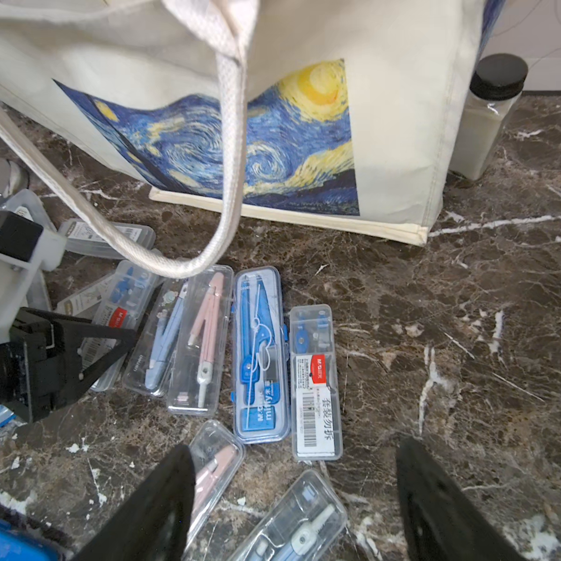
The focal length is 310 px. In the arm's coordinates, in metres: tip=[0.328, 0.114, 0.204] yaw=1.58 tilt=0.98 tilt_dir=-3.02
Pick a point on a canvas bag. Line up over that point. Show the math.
Canvas bag: at (334, 133)
Going straight down, the gripper lands at: (333, 461)
Offset right in the image: about 0.020 m
Offset up in the image: about 0.184 m
Image right, in the arm's axes = (cos(yaw), sin(yaw)) = (cos(1.58), sin(1.58)) = (-0.009, 1.000)
Image up, in the arm's axes = (-sin(yaw), cos(yaw)) = (-1.000, -0.009)
Move = offset right * image right + offset up * image up = 0.020 * (-0.009, 1.000) + 0.184 * (-1.000, -0.009) = (-0.184, 0.018) m
Target = tip + move = (0.328, 0.114) + (-0.184, 0.018) = (0.144, 0.132) m
Distance to move = sqrt((-0.184)^2 + 0.018^2) = 0.185 m
Lined up before the move (within 0.02 m)? 0.185 >= 0.02, so no
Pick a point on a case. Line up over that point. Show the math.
Case: at (262, 423)
Going straight down, the gripper lands at: (333, 461)
Offset right in the image: about -0.059 m
Offset up in the image: about 0.027 m
Image right, in the arm's axes = (cos(yaw), sin(yaw)) = (cos(1.58), sin(1.58)) = (-0.009, 1.000)
Image up, in the arm's axes = (-sin(yaw), cos(yaw)) = (-1.000, -0.009)
Move = offset right * image right + offset up * image up = -0.059 * (-0.009, 1.000) + 0.027 * (-1.000, -0.009) = (-0.026, -0.059) m
Target = tip + move = (0.328, 0.114) + (-0.026, -0.059) = (0.302, 0.055) m
Distance to move = sqrt((-0.026)^2 + (-0.059)^2) = 0.064 m
Lined up before the move (within 0.02 m)? 0.064 >= 0.02, so no
